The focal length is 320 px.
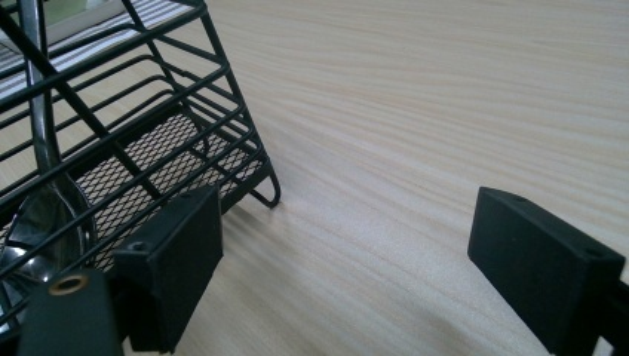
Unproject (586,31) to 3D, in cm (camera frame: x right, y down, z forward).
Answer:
(18.8, -10.1, 22.1)

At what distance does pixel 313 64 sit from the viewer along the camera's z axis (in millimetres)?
250

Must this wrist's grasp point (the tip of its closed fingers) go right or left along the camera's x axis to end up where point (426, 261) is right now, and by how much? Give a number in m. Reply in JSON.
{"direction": "right", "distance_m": 0.037}

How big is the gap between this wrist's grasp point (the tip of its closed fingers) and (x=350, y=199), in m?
0.05

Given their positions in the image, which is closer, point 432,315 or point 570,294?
point 570,294

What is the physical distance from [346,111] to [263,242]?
0.10 m

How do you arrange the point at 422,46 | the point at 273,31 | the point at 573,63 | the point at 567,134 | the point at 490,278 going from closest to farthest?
the point at 490,278
the point at 567,134
the point at 573,63
the point at 422,46
the point at 273,31

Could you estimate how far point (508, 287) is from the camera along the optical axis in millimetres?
79

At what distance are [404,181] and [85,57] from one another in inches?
14.18

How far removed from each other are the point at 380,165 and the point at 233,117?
0.263ft

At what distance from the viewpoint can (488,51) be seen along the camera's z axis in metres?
0.23

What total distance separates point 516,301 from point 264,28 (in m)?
0.31

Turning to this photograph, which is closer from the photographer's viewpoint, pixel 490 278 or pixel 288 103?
pixel 490 278

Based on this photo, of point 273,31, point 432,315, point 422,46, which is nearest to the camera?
point 432,315

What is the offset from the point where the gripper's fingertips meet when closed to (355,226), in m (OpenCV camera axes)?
(0.010, 0.016, 0.035)

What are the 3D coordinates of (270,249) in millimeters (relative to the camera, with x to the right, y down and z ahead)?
(-20, 33, 146)

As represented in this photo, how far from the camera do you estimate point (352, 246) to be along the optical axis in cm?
14.0

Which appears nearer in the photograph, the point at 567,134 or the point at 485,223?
the point at 485,223

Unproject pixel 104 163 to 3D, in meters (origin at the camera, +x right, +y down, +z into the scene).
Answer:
(-0.134, -0.009, 0.206)

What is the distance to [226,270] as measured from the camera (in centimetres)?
14.2

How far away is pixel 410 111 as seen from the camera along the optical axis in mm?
194

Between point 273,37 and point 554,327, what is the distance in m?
0.29

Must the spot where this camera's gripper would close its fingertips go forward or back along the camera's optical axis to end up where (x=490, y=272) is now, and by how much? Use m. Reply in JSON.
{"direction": "back", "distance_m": 0.026}

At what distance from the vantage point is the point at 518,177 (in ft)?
0.49

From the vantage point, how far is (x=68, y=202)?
0.383ft

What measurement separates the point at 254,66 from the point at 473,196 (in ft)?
0.65

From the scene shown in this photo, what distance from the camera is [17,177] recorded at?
8.38 inches
